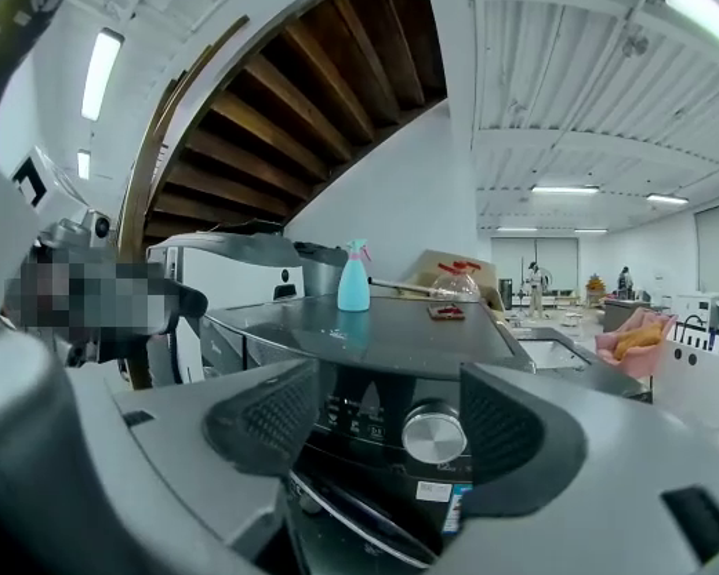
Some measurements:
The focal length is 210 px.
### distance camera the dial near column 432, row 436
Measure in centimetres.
17.3 cm.

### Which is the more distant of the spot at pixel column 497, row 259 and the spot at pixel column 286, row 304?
The spot at pixel column 497, row 259.

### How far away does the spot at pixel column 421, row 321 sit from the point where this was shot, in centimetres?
35.2 cm.

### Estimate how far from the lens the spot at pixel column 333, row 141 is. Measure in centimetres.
145.1 cm.

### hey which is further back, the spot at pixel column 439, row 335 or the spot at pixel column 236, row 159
The spot at pixel column 236, row 159.

